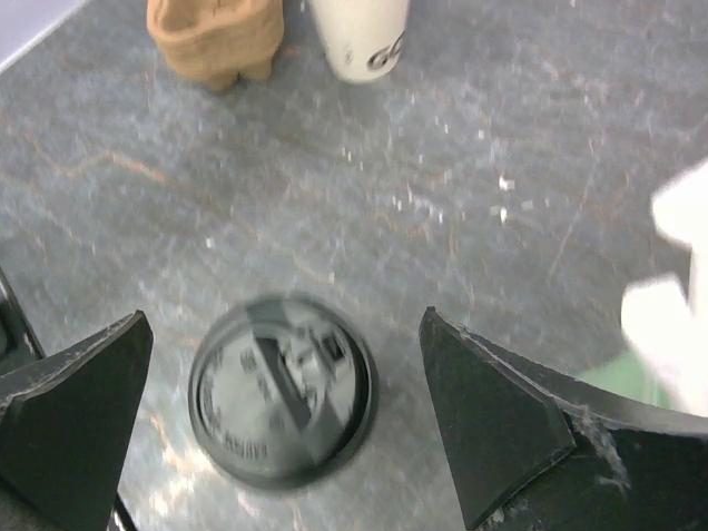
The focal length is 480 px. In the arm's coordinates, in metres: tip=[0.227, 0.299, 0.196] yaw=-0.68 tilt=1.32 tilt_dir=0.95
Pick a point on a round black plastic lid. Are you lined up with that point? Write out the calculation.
Round black plastic lid: pixel (283, 373)
Where the gripper would land, going straight down: (322, 369)
Error right in the image ~ -0.018 m
Error up in the image ~ 0.000 m
Image right, in the arm's axes = (cos(yaw), sin(yaw)) = (cos(-0.68), sin(-0.68)) = (0.778, -0.629)
Image up, in the arm's axes = (-sin(yaw), cos(yaw)) = (0.629, 0.778)
Move = error right * image right + error up * image up = -0.018 * (0.778, -0.629) + 0.000 * (0.629, 0.778) = (-0.014, 0.011) m
New position = tip + move = (0.227, 0.299) + (-0.014, 0.011) = (0.213, 0.310) m
Length of the move = sqrt((-0.014)**2 + 0.011**2) = 0.018 m
Lined up (within 0.02 m)? 0.018 < 0.02, so yes
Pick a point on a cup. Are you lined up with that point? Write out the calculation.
Cup: pixel (362, 25)
Where the gripper would land, going straight down: (322, 369)
Error right in the image ~ 0.028 m
Error up in the image ~ 0.266 m
Image right, in the arm's axes = (cos(yaw), sin(yaw)) = (cos(-0.68), sin(-0.68)) = (0.778, -0.629)
Image up, in the arm's axes = (-sin(yaw), cos(yaw)) = (0.629, 0.778)
Move = error right * image right + error up * image up = 0.028 * (0.778, -0.629) + 0.266 * (0.629, 0.778) = (0.189, 0.189) m
New position = tip + move = (0.227, 0.299) + (0.189, 0.189) = (0.416, 0.488) m
Length of the move = sqrt(0.189**2 + 0.189**2) = 0.267 m
Lined up (within 0.02 m)? 0.267 >= 0.02, so no
